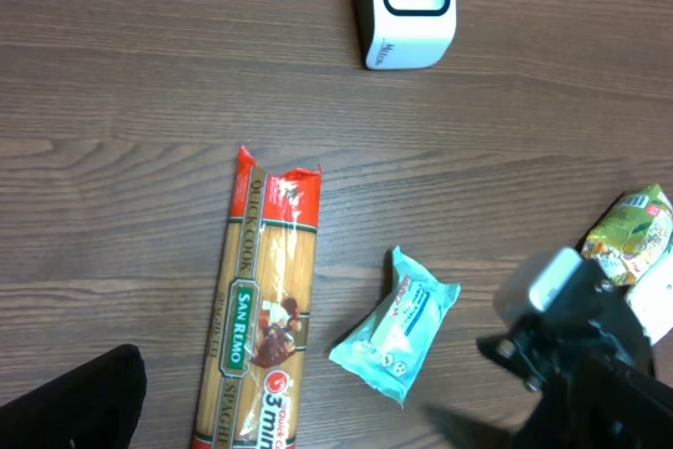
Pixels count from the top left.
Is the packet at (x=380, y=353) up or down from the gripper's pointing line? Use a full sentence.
In gripper coordinates, the vertical direction toward the packet at (x=380, y=353) is down.
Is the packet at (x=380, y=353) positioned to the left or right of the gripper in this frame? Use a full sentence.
The side of the gripper that the packet at (x=380, y=353) is on is the right.
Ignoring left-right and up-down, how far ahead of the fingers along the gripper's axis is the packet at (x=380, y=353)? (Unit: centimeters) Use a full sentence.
The forward distance from the fingertips along the gripper's pointing direction to the packet at (x=380, y=353) is 20.9 centimeters.
